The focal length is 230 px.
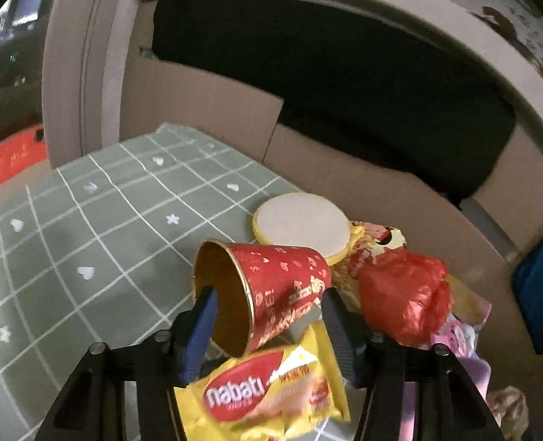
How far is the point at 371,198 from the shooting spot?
29.3 centimetres

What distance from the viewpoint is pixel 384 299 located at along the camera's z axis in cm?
16.9

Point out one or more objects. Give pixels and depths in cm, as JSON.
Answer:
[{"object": "crumpled red plastic bag", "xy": [404, 291], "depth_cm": 16.2}, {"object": "table", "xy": [80, 239], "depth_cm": 14.5}, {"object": "yellow Nabati wafer packet", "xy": [264, 393], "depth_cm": 10.6}, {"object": "red paper cup", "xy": [268, 291], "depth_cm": 11.3}, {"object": "cardboard sheet", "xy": [200, 103], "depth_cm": 36.6}, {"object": "round yellow lid", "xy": [302, 227], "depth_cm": 23.0}]

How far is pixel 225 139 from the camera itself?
373 millimetres

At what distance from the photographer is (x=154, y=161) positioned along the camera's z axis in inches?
10.23

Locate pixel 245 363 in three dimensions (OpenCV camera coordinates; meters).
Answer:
(-0.015, 0.083, 0.117)

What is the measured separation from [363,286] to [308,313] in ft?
0.184

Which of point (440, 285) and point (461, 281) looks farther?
point (461, 281)

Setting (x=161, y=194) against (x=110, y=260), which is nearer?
(x=110, y=260)

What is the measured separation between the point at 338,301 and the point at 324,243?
0.126 meters

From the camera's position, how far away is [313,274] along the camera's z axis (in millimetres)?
145

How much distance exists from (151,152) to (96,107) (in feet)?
1.315

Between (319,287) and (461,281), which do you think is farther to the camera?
(461,281)

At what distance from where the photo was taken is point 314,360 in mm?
131

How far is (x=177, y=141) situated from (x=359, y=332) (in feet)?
1.111

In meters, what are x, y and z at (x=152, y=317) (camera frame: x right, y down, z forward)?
(-0.080, 0.065, 0.131)

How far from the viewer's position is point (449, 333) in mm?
152

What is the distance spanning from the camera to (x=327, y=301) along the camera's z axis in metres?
0.098
